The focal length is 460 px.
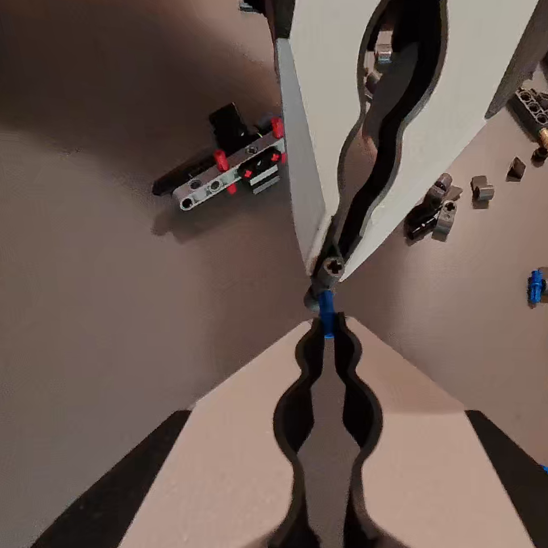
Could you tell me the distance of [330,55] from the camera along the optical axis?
0.422 feet

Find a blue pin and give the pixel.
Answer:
(327, 308)

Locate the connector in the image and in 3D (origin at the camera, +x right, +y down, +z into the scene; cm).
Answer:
(331, 270), at (2.0, 0.0, 15.2)

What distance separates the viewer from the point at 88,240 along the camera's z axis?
0.24 meters

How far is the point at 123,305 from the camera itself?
228 mm

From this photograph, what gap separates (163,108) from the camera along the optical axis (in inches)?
10.93

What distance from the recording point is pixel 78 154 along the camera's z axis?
267 millimetres

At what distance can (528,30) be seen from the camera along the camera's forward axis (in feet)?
0.43

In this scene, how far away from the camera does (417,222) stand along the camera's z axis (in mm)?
232

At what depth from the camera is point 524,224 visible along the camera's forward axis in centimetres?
23.5
